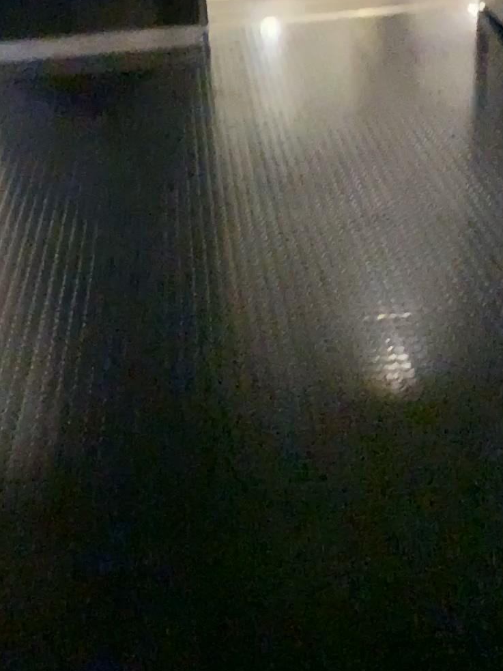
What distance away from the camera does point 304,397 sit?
2.32 m

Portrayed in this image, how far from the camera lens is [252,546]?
190cm

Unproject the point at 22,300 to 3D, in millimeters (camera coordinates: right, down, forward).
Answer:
(-582, -87, 2741)

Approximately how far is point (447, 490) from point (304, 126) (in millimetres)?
2126

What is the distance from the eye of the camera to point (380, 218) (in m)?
3.14

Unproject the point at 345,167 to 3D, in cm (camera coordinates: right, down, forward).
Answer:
(30, -54, 350)

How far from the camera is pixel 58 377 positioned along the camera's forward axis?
242 cm

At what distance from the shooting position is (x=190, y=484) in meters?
2.06

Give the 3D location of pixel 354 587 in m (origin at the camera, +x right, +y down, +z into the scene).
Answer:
(0.16, 0.40, 1.79)

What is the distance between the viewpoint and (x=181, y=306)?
2.68m

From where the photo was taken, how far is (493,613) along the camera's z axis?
1720 millimetres

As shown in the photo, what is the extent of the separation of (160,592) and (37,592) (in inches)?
8.1

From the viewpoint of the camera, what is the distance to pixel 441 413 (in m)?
2.25

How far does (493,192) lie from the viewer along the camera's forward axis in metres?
3.17
